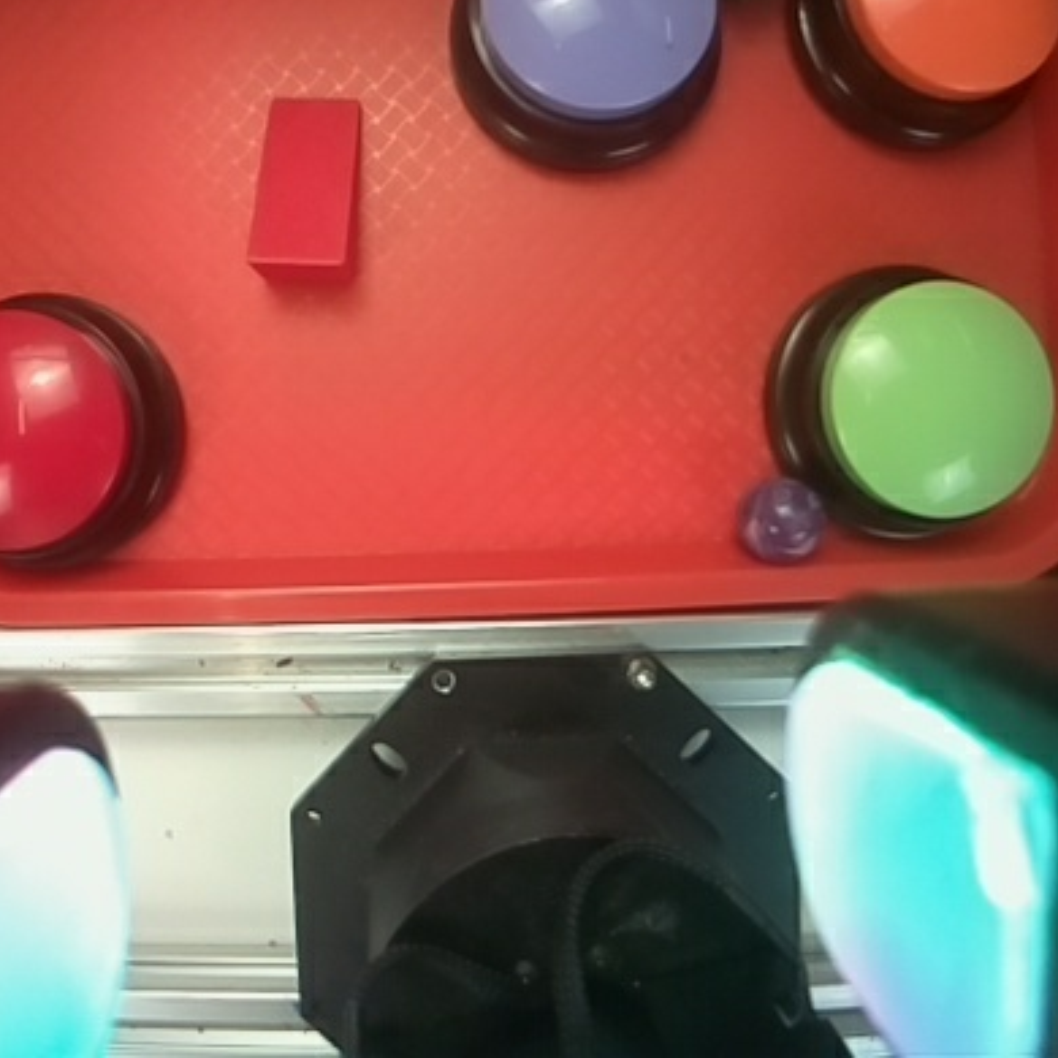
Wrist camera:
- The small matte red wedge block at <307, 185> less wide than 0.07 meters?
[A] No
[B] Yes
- [B]
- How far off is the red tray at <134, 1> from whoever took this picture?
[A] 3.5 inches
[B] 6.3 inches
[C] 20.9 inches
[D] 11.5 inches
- [D]
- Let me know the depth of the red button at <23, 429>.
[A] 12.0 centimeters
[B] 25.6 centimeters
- [B]
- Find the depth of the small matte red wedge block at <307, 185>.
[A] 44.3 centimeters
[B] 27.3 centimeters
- [B]
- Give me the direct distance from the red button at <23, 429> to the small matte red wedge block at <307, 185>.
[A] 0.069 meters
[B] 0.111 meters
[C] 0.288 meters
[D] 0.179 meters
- [B]
